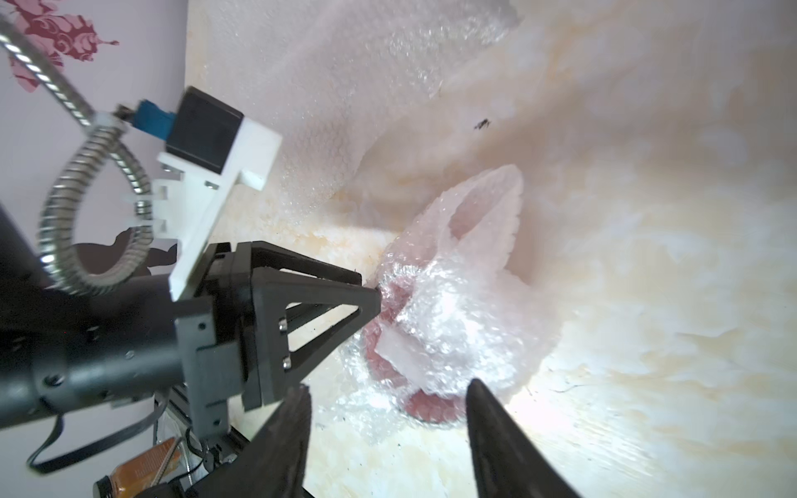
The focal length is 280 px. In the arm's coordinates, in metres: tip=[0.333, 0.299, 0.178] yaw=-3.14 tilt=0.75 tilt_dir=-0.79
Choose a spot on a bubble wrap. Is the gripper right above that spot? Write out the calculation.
Bubble wrap: at (325, 68)
Going straight down, the gripper lands at: (459, 345)
Gap right in the picture ≈ -0.184 m
Gap up in the picture ≈ 0.244 m
Picture right, in the arm's axes = (cos(yaw), sin(yaw)) = (cos(-3.14), sin(-3.14)) = (-1.000, -0.002)
Picture up, in the arm's axes = (-sin(yaw), cos(yaw)) = (0.002, -1.000)
Move = gap right × picture right + gap up × picture up = -0.184 × (-1.000, -0.002) + 0.244 × (0.002, -1.000) = (0.184, -0.244) m
New position = tip + move = (0.333, 0.299) + (0.184, -0.244) = (0.517, 0.055) m
Distance to move = √(0.184² + (-0.244)²) = 0.306 m
Lined up (within 0.02 m)? 0.306 ≥ 0.02, so no
